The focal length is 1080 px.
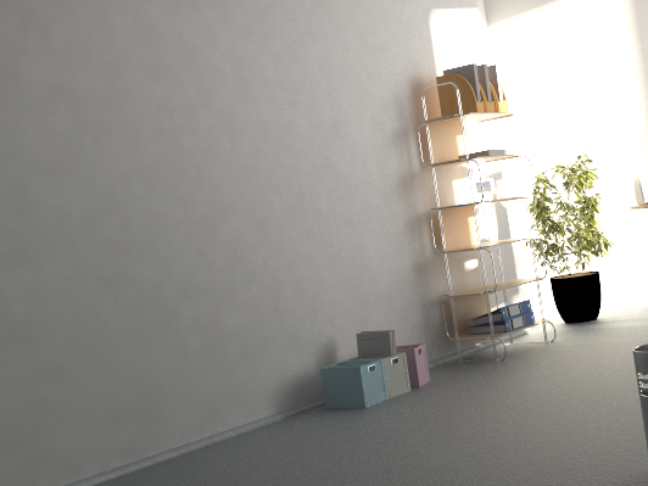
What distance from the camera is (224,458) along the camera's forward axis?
4.41 metres

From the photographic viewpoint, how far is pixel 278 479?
3.89 meters

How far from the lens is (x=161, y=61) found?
4.80 metres

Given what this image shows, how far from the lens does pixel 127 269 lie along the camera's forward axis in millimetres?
4548

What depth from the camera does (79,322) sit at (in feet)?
14.3

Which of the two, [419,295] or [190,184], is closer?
[190,184]

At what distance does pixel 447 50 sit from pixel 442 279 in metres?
1.43

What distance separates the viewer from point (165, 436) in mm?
4618

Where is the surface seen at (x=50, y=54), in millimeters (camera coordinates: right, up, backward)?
(-1087, 754, -4359)

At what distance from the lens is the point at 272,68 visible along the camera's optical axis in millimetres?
5343

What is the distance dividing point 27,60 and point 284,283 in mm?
1653

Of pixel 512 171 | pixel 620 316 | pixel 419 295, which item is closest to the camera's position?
pixel 419 295

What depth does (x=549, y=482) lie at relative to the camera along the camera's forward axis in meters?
3.25

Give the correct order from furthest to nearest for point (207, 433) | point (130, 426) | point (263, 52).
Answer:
point (263, 52), point (207, 433), point (130, 426)

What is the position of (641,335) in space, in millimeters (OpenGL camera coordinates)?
(1801, -527, -6060)

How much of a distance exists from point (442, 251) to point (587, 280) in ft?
4.55

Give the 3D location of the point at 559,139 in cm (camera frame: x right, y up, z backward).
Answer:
(168, 74, -760)

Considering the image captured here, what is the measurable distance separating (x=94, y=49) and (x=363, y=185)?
1803 millimetres

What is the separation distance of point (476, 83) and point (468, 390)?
6.29 feet

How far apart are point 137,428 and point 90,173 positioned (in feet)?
3.45

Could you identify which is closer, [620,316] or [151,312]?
[151,312]

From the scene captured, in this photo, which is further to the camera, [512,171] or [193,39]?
[512,171]

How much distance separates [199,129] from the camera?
493cm
